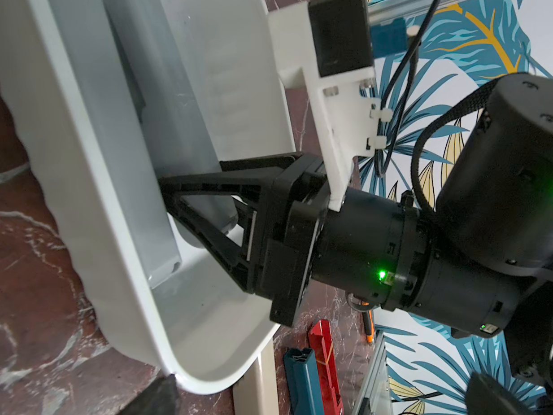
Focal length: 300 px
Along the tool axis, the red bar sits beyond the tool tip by 22.5 cm.
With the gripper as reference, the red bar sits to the right.
